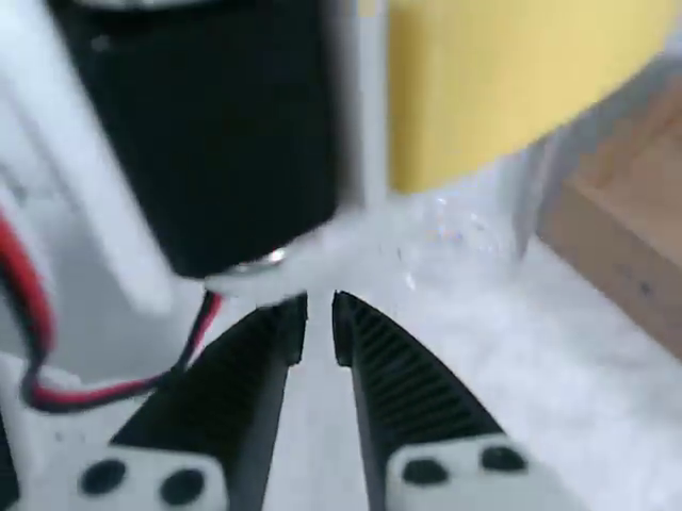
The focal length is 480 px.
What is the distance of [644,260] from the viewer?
17.9cm

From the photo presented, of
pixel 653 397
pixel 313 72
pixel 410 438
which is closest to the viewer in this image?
pixel 313 72

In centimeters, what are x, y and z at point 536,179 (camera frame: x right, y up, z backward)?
(9.7, 4.0, -25.3)

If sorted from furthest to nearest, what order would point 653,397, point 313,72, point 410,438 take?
point 653,397 > point 410,438 > point 313,72

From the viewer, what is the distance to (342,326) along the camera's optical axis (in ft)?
0.409

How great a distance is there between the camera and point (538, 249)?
0.237m

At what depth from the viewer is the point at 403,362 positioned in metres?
0.106

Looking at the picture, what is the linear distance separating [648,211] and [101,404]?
0.279 meters

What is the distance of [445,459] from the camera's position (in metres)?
0.078

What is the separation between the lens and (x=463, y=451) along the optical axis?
0.260 feet

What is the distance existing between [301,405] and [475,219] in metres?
0.126

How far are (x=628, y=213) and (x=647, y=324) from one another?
59 millimetres

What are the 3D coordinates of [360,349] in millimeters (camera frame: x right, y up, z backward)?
(2, -22, -112)

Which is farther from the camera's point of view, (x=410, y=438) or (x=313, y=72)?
(x=410, y=438)

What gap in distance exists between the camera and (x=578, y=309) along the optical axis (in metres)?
0.221

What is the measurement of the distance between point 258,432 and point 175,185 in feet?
0.173

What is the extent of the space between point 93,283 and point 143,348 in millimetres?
51

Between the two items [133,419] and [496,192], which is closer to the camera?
[133,419]

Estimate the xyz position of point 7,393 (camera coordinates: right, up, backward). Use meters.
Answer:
(-0.171, -0.068, -0.238)

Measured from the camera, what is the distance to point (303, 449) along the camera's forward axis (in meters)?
0.213

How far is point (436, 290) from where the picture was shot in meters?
0.235

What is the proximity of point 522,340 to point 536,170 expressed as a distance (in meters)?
0.093

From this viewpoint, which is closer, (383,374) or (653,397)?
(383,374)
